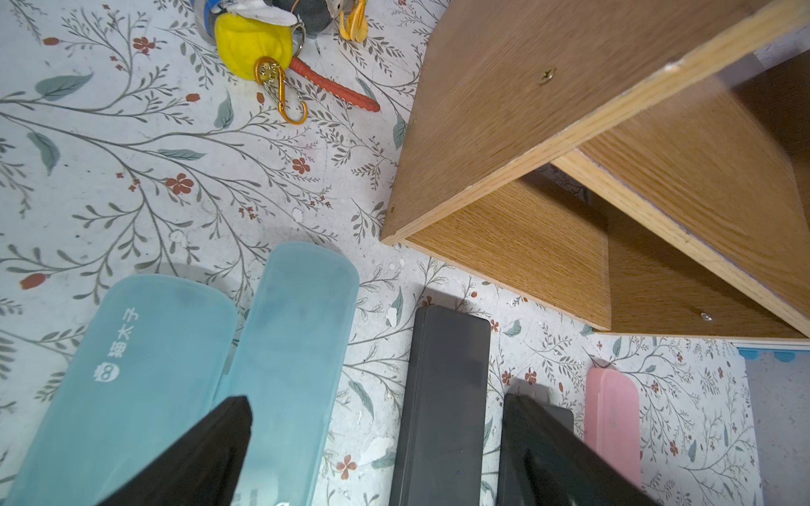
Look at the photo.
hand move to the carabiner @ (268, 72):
left by 9.0cm; up by 10.4cm; forward by 19.0cm
